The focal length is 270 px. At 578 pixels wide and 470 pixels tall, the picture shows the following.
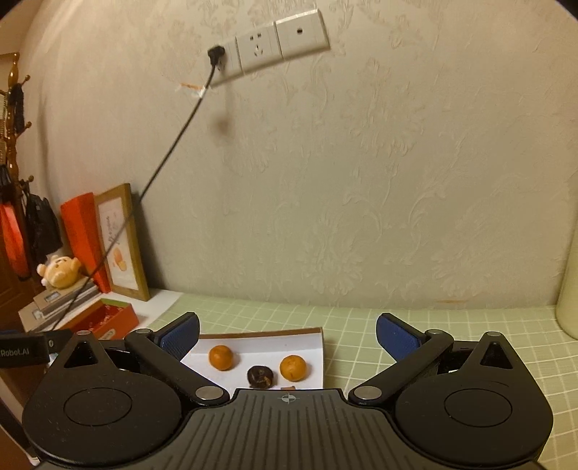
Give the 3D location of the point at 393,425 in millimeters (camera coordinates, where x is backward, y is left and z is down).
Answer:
(-46, -22, 37)

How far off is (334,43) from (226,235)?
46.0cm

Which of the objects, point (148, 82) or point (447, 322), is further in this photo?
point (148, 82)

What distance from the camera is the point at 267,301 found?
0.630 metres

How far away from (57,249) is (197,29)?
1223 millimetres

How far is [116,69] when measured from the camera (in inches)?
21.81

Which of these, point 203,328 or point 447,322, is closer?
point 447,322

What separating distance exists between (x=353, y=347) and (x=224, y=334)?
21.6 centimetres

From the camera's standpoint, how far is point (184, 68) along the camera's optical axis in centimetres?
47.9

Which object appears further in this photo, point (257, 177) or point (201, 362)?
point (257, 177)

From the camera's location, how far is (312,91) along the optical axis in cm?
41.1

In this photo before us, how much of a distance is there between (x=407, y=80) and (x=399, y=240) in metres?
0.278

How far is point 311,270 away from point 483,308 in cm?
36.5

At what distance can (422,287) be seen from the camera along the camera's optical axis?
46.4cm

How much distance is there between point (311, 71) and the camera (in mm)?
396

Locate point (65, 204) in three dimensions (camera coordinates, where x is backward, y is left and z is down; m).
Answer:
(-0.763, 0.851, -0.173)

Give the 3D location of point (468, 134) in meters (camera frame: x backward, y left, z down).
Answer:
(-0.332, -0.288, -0.184)

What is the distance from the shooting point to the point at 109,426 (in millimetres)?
38

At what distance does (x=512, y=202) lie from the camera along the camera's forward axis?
33.5 centimetres

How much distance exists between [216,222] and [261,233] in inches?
4.66

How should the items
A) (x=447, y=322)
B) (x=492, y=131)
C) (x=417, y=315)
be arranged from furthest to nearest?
(x=417, y=315), (x=447, y=322), (x=492, y=131)

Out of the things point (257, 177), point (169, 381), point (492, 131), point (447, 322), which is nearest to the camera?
point (169, 381)

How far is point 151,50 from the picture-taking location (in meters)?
0.490
